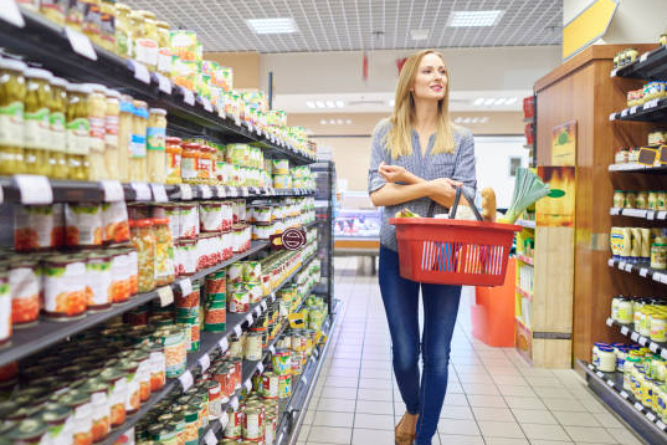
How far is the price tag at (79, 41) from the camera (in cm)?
121.1
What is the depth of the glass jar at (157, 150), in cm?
168.1
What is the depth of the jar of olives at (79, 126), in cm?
129.8
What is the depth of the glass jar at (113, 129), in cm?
141.7
